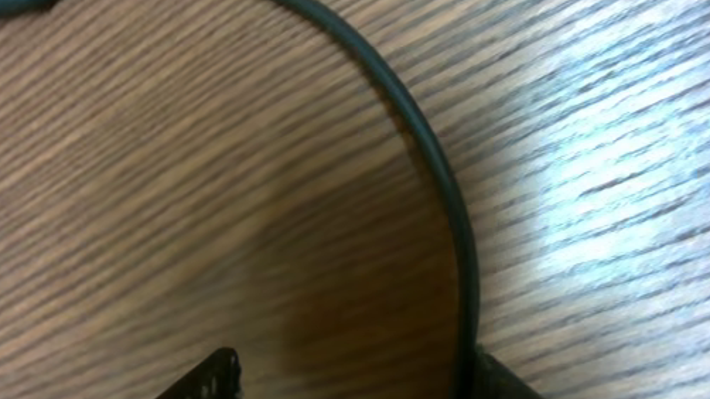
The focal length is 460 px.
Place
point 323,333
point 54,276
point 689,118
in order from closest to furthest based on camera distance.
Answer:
point 689,118, point 323,333, point 54,276

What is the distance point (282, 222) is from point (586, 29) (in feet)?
0.245

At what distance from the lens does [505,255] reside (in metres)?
0.094

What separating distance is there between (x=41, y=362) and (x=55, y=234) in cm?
3.8

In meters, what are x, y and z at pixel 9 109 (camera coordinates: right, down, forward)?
(-0.095, -0.025, 0.127)

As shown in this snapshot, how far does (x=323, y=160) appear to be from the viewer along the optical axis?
0.103 m

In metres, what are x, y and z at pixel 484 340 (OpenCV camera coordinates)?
(0.028, 0.030, 0.097)

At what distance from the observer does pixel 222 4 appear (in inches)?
4.25

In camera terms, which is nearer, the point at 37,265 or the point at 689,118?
the point at 689,118

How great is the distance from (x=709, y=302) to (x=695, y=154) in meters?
0.028

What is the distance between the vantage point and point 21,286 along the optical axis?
0.130m

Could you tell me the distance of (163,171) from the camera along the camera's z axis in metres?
0.115

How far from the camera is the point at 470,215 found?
96 millimetres

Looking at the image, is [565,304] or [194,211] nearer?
[565,304]

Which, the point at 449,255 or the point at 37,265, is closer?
the point at 449,255

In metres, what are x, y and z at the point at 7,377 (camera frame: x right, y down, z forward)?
(-0.102, 0.052, 0.133)

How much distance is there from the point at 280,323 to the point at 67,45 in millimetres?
91

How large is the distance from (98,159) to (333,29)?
70mm

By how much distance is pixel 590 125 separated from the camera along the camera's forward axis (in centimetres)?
8.9

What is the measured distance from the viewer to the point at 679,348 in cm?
8.7

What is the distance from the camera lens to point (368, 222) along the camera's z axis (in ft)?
0.333

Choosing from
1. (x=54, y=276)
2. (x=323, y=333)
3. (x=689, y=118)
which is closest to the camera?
(x=689, y=118)

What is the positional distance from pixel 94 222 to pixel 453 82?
9.8cm
